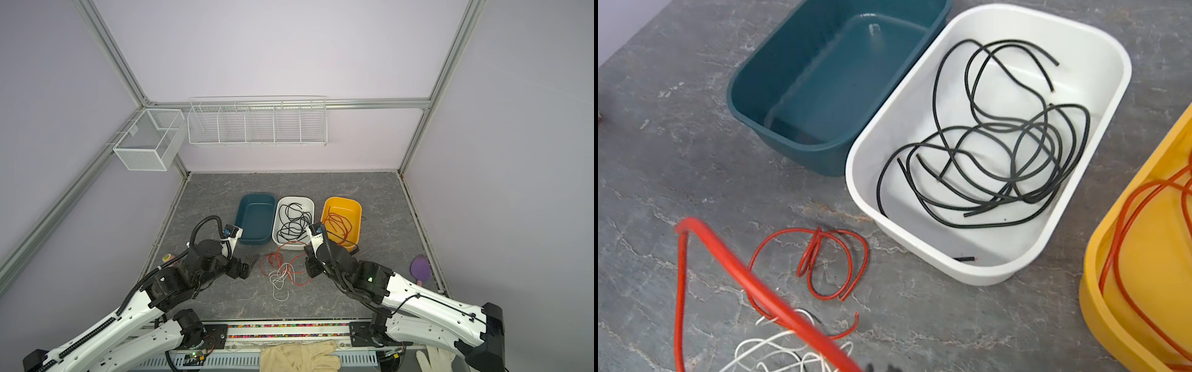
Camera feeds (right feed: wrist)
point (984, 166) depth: 36.3 cm
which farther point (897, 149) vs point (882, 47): point (882, 47)
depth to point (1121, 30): 42.4 cm
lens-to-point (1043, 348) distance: 28.8 cm
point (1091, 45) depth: 34.5 cm
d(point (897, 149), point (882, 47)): 15.4 cm
